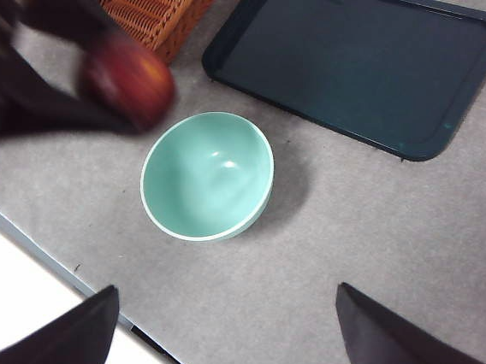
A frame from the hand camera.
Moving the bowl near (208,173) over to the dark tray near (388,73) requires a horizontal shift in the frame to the right.
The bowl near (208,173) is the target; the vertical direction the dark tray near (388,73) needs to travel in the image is down.
